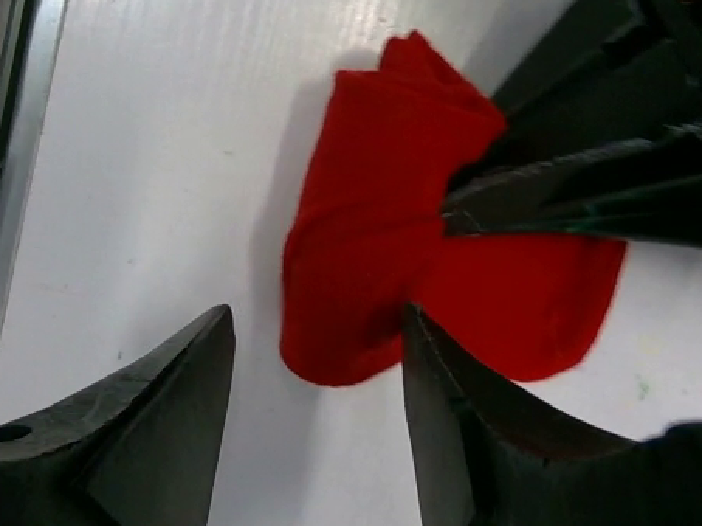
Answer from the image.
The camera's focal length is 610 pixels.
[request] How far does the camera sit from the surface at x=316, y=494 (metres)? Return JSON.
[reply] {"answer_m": 0.207}
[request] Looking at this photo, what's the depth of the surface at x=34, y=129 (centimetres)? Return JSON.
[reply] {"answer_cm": 15.9}
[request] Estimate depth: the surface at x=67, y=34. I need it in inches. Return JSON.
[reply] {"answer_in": 6.1}
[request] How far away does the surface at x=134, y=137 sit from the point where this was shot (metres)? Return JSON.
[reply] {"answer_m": 0.165}
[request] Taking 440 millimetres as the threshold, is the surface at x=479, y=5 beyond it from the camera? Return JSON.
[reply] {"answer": false}
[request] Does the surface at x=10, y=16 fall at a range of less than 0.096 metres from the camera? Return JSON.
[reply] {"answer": false}
